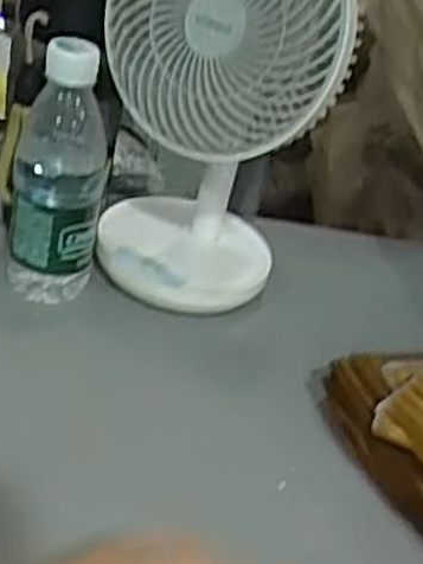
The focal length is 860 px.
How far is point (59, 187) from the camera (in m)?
0.554
